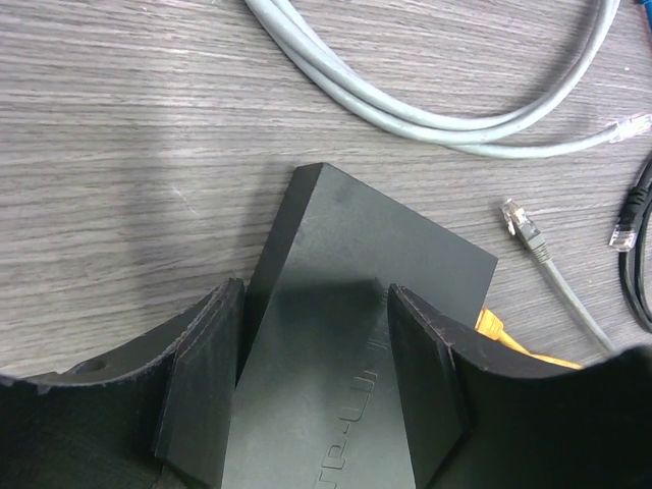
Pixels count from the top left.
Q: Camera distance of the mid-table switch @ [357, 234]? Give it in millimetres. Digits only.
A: 141
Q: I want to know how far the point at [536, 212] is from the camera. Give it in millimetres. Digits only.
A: 231
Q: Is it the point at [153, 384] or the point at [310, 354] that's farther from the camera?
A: point at [310, 354]
